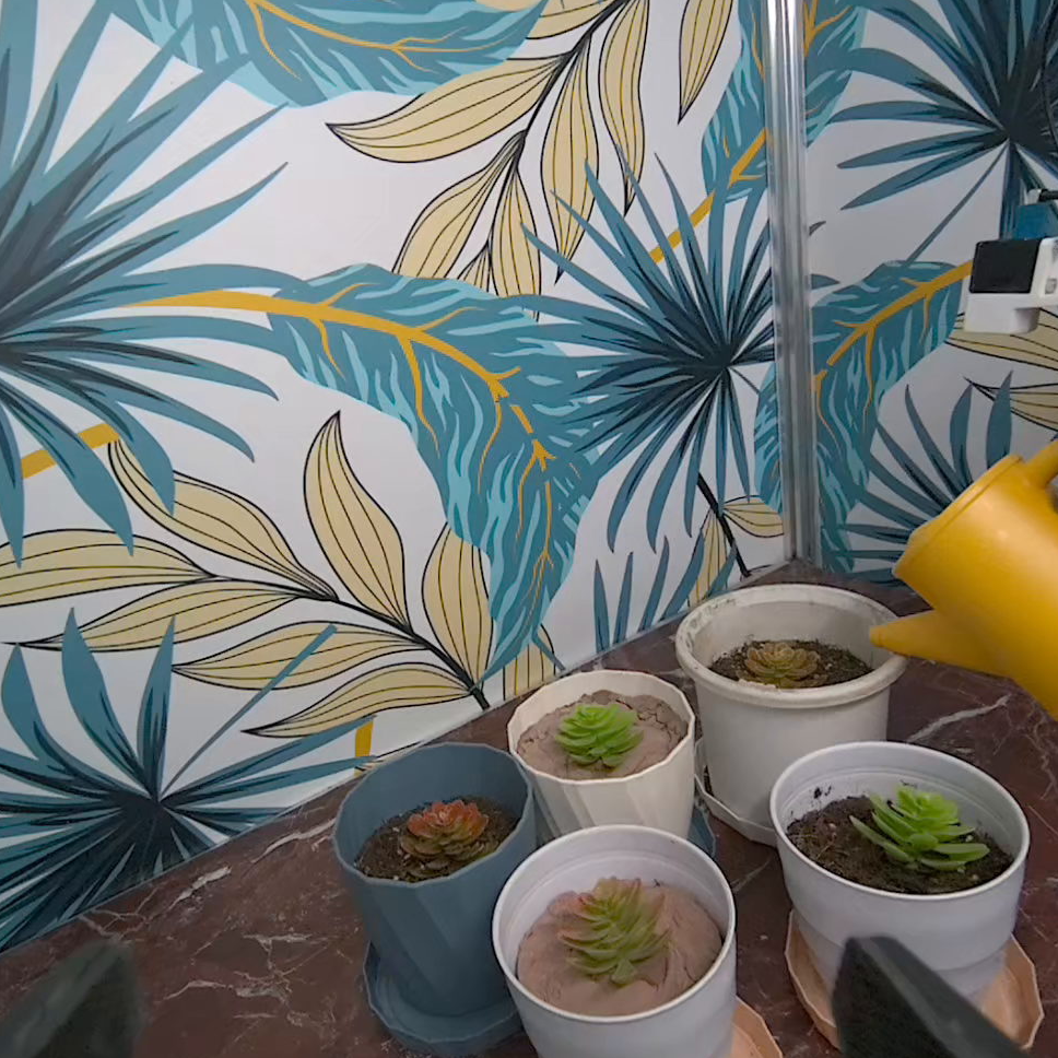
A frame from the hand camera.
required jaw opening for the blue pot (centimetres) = 11.0
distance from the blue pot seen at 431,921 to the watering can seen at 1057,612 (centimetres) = 38.9
